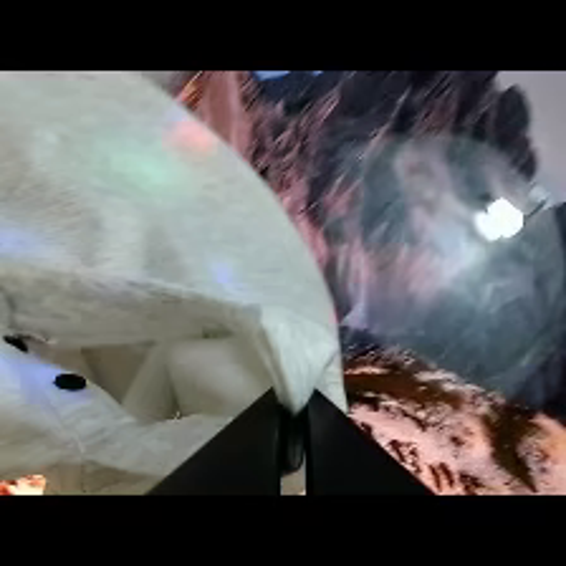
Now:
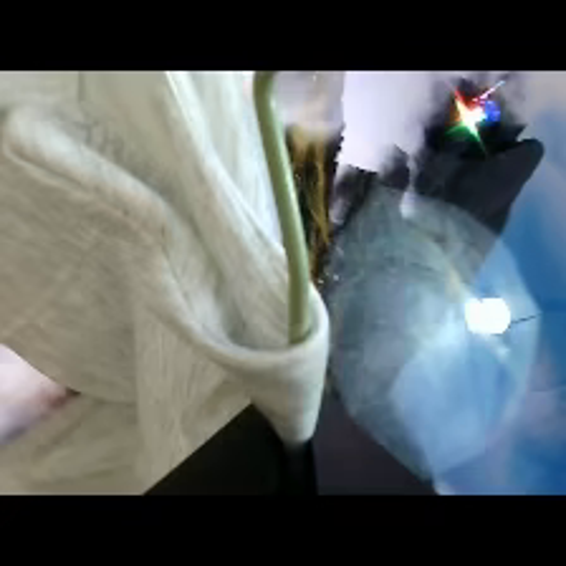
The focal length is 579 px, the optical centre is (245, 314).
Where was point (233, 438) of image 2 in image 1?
on the gripper
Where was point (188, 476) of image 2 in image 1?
on the gripper
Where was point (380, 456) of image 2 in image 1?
on the gripper
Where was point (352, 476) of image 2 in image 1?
on the gripper
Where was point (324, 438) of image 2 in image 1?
on the gripper
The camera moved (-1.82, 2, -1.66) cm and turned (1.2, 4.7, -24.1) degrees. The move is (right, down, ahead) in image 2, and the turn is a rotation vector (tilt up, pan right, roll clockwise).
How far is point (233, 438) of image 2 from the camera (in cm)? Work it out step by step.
Match in image 1: it moves with the camera, so can't triangulate
Depth ≈ 12.7 cm
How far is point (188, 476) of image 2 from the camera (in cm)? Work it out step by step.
Match in image 1: it moves with the camera, so can't triangulate
Depth ≈ 11.0 cm
